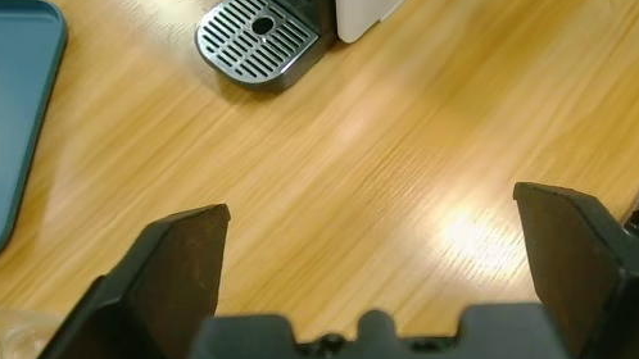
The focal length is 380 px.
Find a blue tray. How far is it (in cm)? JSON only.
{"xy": [8, 40], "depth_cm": 32.1}
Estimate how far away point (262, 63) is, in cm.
30.3
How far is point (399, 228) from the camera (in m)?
0.30
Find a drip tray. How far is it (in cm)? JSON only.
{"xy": [250, 37], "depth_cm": 30.8}
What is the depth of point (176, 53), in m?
0.33
